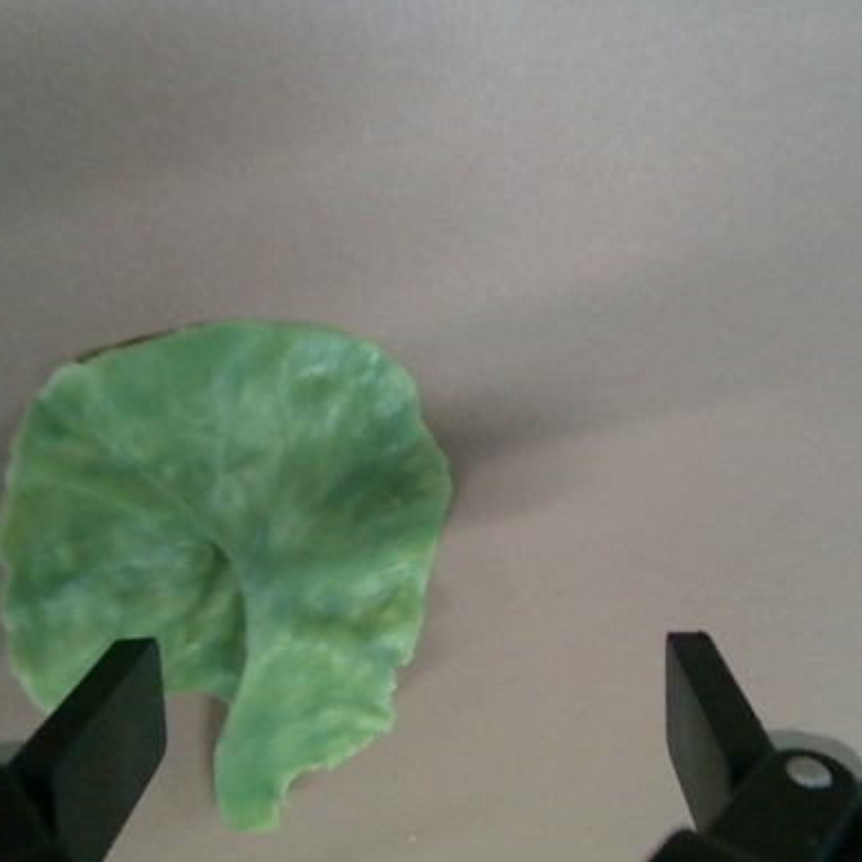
Please state the horizontal and vertical adjustment that aligns the gripper's axis with the lettuce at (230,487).
1: right by 0.05 metres / up by 0.02 metres 2: left by 0.05 metres / up by 0.02 metres

2

How far from the camera would you say the lettuce is?
1: 0.21 metres 2: 1.13 metres 3: 0.64 metres 4: 0.37 metres

1

